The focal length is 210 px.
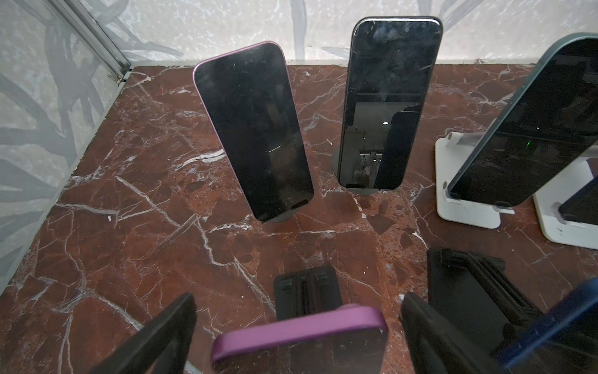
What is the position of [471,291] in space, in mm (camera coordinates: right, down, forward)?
(180, 102, 216)

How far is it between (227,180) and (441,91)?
35.3cm

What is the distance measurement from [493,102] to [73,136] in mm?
720

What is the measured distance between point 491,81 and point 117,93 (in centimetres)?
64.6

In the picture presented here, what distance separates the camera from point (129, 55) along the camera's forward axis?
44.3 cm

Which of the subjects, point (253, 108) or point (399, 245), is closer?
point (253, 108)

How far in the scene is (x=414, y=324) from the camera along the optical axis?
8.3 cm

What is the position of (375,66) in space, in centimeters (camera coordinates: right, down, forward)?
(6.7, -9.6, 17.9)

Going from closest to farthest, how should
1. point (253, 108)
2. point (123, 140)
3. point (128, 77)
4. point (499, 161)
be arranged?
point (253, 108)
point (499, 161)
point (123, 140)
point (128, 77)

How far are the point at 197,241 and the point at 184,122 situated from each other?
7.71 inches

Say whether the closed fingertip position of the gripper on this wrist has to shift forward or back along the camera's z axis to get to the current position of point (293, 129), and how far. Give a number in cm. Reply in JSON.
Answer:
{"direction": "forward", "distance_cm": 9.5}

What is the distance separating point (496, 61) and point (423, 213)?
0.33 m

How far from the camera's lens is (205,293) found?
240 mm

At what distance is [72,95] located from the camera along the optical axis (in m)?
0.39

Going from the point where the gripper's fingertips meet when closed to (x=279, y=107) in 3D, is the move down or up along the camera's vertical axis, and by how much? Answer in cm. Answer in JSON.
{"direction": "up", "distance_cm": 11.2}

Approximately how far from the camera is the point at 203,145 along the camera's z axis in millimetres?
325

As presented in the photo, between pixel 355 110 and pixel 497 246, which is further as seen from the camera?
pixel 497 246

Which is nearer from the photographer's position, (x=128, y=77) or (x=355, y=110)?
(x=355, y=110)

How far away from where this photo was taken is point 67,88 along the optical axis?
0.38 meters

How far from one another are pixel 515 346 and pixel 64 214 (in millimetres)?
490

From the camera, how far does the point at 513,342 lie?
118 mm

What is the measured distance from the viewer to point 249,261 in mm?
250

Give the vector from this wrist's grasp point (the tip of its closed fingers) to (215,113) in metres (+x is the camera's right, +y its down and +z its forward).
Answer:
(-0.065, -0.104, 0.069)

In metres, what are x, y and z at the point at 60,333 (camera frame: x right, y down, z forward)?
(-0.269, 0.156, 0.236)

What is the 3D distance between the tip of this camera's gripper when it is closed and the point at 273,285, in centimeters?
15.6

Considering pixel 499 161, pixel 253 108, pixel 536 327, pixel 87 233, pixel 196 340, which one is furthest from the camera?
pixel 87 233

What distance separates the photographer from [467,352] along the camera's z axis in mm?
62
